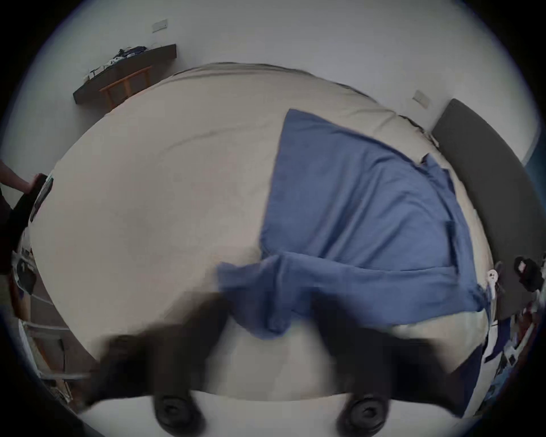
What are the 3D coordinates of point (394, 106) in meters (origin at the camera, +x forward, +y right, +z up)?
(0.587, 0.677, 0.631)

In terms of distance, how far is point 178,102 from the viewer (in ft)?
1.05

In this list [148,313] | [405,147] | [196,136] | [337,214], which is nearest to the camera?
[148,313]

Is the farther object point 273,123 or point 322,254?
point 273,123

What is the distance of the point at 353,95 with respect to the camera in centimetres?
51.2

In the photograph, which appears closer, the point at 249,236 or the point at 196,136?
the point at 249,236

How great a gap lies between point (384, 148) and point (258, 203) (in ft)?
1.05

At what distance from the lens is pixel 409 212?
205 millimetres

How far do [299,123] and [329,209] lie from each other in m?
0.20

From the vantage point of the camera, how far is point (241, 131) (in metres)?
0.25

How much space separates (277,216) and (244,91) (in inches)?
16.48

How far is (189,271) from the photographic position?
0.14 meters

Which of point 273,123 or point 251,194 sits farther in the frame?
point 273,123

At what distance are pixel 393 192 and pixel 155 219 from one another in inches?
13.69

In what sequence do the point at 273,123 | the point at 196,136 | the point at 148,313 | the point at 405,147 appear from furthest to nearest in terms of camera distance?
the point at 405,147 → the point at 273,123 → the point at 196,136 → the point at 148,313

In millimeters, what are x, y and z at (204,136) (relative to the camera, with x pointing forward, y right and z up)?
(238, -118, 141)

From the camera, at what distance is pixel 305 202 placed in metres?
0.19

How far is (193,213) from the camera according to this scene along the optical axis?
0.17 m

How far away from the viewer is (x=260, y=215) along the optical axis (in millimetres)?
177

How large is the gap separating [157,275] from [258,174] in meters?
0.17

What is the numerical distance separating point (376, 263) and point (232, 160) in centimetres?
23.3

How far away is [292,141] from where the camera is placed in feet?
0.82

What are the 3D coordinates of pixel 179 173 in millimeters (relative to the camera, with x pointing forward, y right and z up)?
(194, -129, 63)
